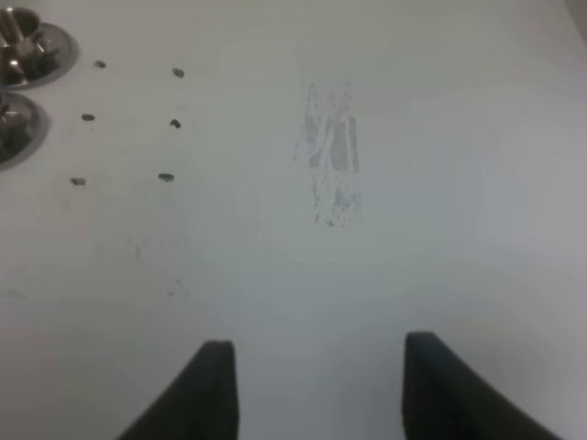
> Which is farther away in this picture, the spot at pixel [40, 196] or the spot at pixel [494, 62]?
the spot at pixel [494, 62]
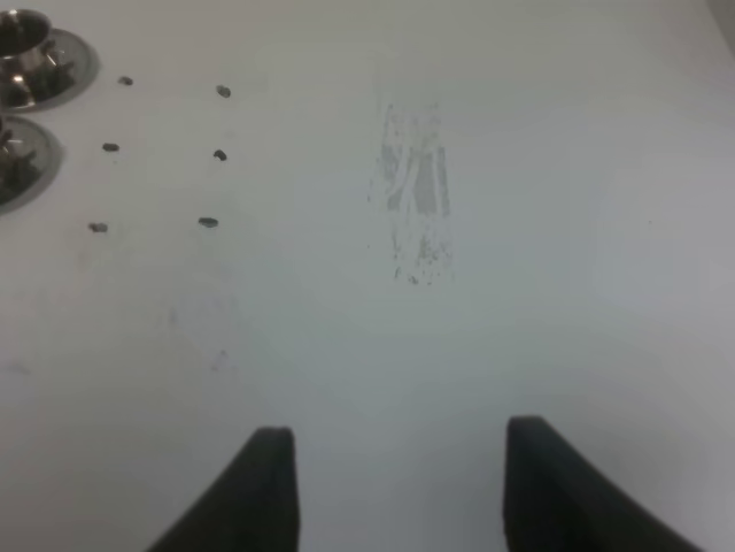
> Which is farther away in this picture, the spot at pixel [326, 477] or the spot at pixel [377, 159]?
the spot at pixel [377, 159]
